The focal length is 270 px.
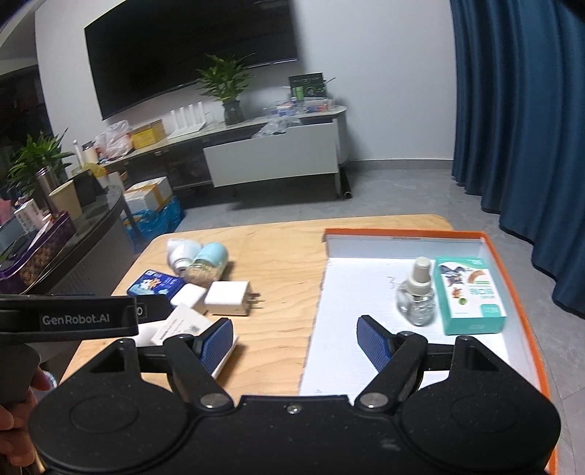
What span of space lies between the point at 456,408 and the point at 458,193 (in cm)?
149.6

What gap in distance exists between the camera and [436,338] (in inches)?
9.59

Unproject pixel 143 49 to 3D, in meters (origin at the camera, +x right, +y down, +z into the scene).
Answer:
(-0.887, -1.210, 1.051)

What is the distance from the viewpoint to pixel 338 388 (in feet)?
0.733

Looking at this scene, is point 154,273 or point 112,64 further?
point 112,64

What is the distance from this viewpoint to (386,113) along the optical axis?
1321mm

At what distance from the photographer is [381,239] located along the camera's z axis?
1.108 ft

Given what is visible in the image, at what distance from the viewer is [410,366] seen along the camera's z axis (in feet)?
0.231

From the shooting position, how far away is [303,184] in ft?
4.899

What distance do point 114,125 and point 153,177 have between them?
46.8 cm

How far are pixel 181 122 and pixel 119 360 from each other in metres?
1.661

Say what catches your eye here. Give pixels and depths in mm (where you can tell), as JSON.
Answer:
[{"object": "blue-capped jar", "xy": [208, 263], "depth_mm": 345}, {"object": "clear refill bottle", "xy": [419, 300]}, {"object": "teal carton", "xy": [470, 296], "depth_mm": 239}, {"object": "orange-rimmed white box", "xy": [402, 234], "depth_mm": 327}]

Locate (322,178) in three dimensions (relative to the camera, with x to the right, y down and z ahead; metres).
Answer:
(0.155, -0.452, 1.525)

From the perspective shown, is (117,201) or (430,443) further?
(117,201)

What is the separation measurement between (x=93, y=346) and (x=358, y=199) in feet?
4.045

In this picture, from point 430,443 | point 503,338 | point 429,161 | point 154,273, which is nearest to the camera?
point 430,443

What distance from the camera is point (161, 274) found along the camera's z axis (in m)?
0.353

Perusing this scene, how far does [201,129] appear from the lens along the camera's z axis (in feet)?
4.342
